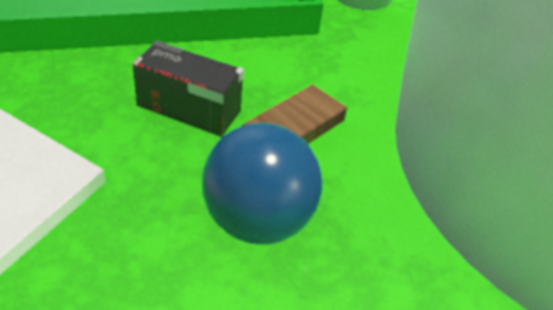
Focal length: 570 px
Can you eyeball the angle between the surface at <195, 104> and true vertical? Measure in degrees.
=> 0°
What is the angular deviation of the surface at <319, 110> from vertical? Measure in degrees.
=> 90°
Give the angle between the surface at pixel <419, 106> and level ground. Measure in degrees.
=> 86°
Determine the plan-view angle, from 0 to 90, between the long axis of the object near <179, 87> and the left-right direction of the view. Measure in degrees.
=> 23°
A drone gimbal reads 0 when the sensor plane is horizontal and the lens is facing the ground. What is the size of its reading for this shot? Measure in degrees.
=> 44°
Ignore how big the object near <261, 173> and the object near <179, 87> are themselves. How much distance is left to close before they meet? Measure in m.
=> 0.031m
